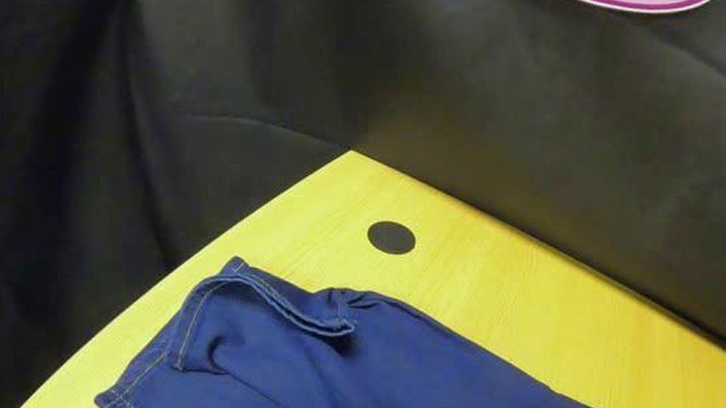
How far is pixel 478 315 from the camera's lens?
397mm

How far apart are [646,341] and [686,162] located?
24.6 centimetres

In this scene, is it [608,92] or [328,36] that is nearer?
[608,92]

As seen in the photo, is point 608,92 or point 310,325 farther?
point 608,92

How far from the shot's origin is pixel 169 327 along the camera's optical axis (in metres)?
0.319

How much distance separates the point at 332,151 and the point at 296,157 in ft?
0.201

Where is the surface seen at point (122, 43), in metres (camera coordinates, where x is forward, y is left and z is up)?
(0.534, 0.372, 0.290)

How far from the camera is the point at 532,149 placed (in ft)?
1.457

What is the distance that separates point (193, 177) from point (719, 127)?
28.74 inches

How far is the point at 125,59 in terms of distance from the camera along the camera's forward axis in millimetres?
552

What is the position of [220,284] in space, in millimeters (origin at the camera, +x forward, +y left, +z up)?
(316, 113, -66)

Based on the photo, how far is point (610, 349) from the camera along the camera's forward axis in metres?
0.380

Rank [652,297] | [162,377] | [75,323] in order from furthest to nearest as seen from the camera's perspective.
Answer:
[75,323] > [652,297] > [162,377]

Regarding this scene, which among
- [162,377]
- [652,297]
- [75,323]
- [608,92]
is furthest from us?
[75,323]

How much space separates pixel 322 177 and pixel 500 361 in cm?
33.3

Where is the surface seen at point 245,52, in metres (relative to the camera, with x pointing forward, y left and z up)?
(0.552, 0.169, 0.242)

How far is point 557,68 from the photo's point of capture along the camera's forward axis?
37.6 cm

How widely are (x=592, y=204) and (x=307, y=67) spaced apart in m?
0.405

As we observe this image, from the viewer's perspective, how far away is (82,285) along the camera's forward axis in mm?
640

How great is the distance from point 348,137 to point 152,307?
36.3 centimetres

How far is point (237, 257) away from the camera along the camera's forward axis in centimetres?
38.2

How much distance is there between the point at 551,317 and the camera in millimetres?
409

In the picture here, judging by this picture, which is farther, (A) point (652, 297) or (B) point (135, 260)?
(B) point (135, 260)
